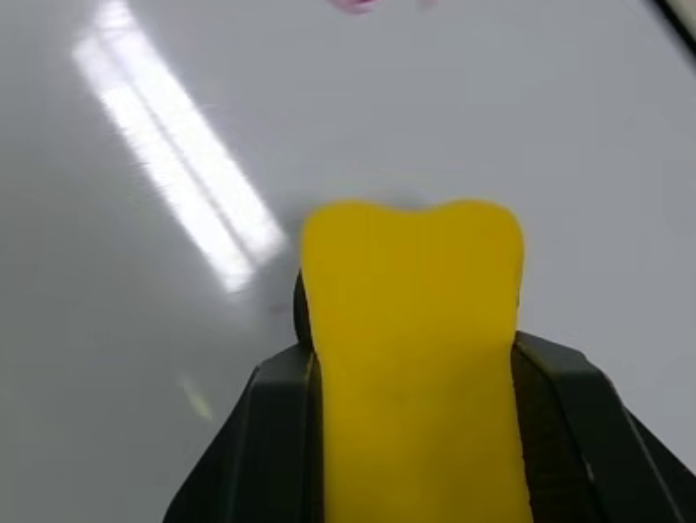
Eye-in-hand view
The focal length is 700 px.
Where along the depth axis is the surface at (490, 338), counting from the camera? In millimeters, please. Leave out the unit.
93

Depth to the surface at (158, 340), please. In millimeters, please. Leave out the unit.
116

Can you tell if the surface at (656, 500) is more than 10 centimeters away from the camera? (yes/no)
No

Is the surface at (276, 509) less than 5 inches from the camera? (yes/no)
Yes

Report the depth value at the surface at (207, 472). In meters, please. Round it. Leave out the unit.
0.07

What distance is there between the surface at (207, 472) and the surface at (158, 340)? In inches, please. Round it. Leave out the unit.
2

